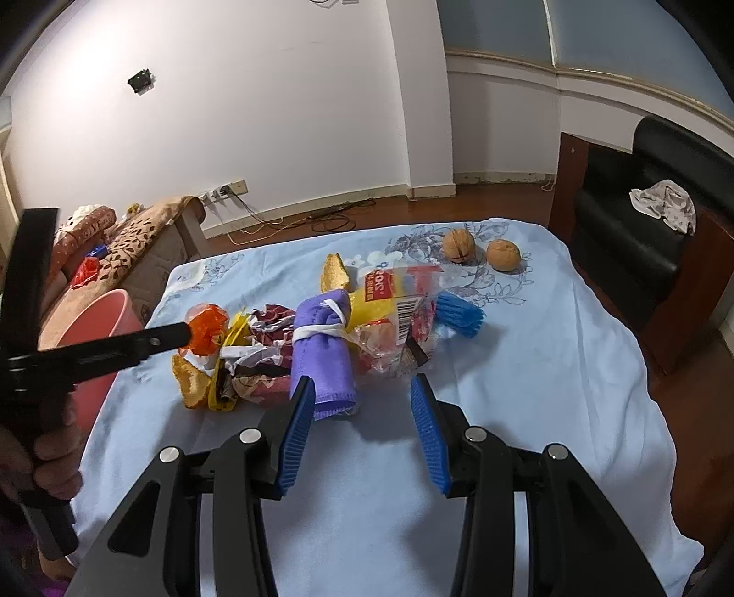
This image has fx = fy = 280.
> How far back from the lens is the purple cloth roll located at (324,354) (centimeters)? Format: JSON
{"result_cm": 16.2}
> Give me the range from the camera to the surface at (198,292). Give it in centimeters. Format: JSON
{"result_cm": 32.6}
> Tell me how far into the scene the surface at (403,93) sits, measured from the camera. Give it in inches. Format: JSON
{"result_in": 46.4}
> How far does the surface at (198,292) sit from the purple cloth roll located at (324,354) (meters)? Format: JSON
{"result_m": 0.260}
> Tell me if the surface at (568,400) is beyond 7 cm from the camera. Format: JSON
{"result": true}
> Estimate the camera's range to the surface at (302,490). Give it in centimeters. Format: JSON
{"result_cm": 15.0}
